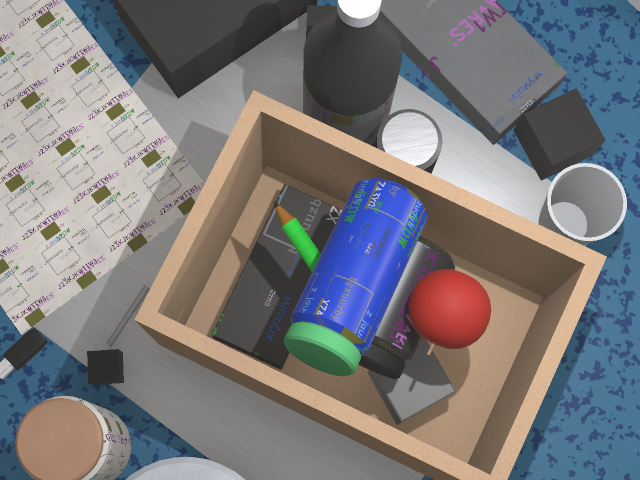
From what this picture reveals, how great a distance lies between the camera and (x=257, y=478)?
3.537ft

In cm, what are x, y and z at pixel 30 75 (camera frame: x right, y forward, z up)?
(-26.6, 114.5, 15.1)

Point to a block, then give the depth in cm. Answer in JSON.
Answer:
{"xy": [105, 367], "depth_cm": 106.8}

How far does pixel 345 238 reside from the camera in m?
0.934

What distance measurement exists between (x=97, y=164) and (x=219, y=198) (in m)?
0.207

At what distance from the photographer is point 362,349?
0.919 meters

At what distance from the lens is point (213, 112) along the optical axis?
114.1 centimetres

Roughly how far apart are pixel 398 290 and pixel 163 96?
311 millimetres

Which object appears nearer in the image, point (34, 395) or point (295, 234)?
point (295, 234)

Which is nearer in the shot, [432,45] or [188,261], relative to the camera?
[188,261]

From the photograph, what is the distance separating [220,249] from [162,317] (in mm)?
172

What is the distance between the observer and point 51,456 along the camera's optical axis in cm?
93.0

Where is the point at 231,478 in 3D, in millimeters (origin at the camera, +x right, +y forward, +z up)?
(-75, 1060, -203)

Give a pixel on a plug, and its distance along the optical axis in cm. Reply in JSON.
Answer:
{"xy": [22, 352], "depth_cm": 108.5}

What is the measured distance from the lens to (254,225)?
1.118m

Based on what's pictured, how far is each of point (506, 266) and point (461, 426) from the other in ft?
0.479

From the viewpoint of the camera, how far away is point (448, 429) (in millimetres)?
1086

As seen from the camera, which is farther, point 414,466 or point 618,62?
point 618,62

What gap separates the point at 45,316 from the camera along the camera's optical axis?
3.617 ft
